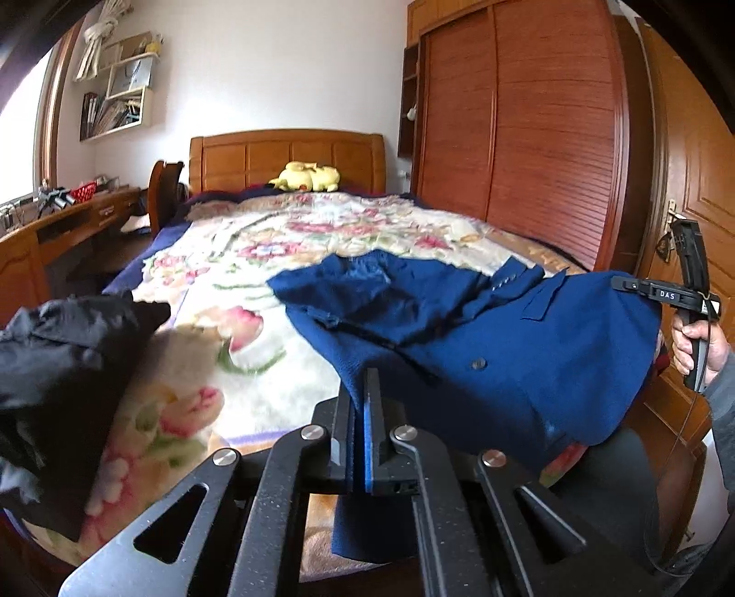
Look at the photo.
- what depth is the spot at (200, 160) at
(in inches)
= 60.1
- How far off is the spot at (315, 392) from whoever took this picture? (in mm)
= 315
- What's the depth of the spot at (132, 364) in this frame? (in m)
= 0.282
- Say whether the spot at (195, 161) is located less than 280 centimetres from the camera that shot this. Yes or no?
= yes
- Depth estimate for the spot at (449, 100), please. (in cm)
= 132.5
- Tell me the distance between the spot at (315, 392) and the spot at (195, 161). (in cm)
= 195.3
